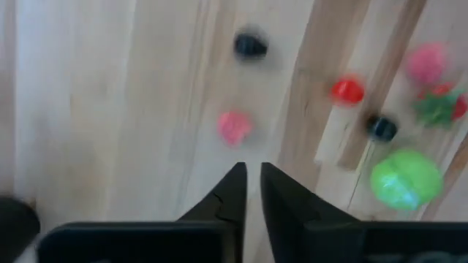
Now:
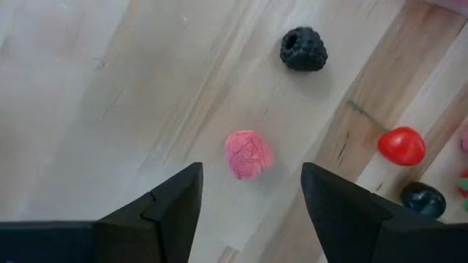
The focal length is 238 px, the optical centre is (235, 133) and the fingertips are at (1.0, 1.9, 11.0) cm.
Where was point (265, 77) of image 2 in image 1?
[232, 68]
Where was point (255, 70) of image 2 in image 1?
[224, 65]
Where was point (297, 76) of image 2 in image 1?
[254, 61]
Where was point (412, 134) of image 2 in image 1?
[351, 82]
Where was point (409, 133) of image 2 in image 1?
[349, 81]
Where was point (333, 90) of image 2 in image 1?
[284, 64]
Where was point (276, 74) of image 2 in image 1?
[240, 64]
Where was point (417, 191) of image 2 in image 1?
[375, 123]
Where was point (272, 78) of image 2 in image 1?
[237, 67]
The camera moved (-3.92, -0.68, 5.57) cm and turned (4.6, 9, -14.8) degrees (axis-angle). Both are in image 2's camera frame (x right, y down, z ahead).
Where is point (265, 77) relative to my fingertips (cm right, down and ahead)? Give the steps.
In image 1: (232, 68)
Lens distortion: small
With the camera's turn undone = (232, 68) rotated by (-4.6, -9, 14.8) degrees = (209, 84)
Disparity in x = 209 − 265 = -56 px
Pixels from centre = 209 − 235 = -26 px
Depth = (focal length × move right − pixels from centre × move ahead) ÷ disparity = (238 × (-3.92) − (-26) × 5.57) ÷ (-56) = (-932.96 − (-144.82)) ÷ (-56) = -788.14 ÷ (-56) = 14.1 cm
Right of the camera = (x − centre x) × depth ÷ focal length = (265 − 235) × 14.1 ÷ 238 = 1.8 cm
Down from the camera = (y − centre y) × depth ÷ focal length = (77 − 133) × 14.1 ÷ 238 = -3.3 cm
From the fingertips = (right, down, depth) − fingertips = (1.8, -3.3, 14.1) − (1.0, 1.9, 11.0) = (0.8, -5.2, 3.1) cm
Between the fingers? no
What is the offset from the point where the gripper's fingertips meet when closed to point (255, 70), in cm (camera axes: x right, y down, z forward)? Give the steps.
In image 1: (224, 65)
Lens distortion: small
With the camera's turn undone = (224, 65) rotated by (-4.6, -9, 14.8) degrees = (202, 79)
Disparity in x = 202 − 255 = -53 px
Pixels from centre = 202 − 235 = -33 px
Depth = (focal length × move right − pixels from centre × move ahead) ÷ disparity = (238 × (-3.92) − (-33) × 5.57) ÷ (-53) = (-932.96 − (-183.81)) ÷ (-53) = -749.15 ÷ (-53) = 14.1 cm
Right of the camera = (x − centre x) × depth ÷ focal length = (255 − 235) × 14.1 ÷ 238 = 1.2 cm
Down from the camera = (y − centre y) × depth ÷ focal length = (70 − 133) × 14.1 ÷ 238 = -3.7 cm
From the fingertips = (right, down, depth) − fingertips = (1.2, -3.7, 14.1) − (1.0, 1.9, 11.0) = (0.2, -5.6, 3.1) cm
Between the fingers? no
